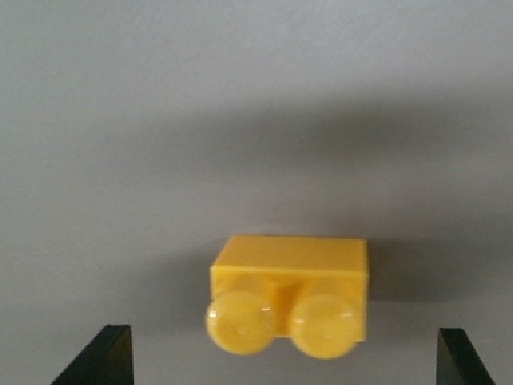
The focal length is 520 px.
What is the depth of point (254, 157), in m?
0.233
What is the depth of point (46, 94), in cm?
23.3
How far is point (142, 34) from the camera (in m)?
0.227
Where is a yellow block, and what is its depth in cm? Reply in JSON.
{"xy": [287, 296], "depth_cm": 20.4}
